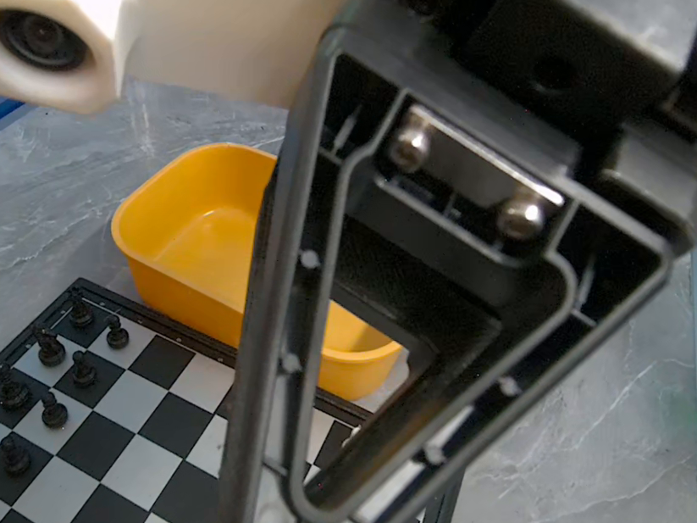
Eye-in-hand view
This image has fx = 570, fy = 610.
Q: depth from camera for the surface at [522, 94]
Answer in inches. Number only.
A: 3.9
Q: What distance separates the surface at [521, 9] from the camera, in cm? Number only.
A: 9.0
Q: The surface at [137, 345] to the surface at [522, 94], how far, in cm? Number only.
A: 36.0
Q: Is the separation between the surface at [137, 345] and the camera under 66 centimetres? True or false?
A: True.
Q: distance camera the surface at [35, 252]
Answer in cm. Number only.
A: 47.8
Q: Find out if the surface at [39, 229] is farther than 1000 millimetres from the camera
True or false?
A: False.
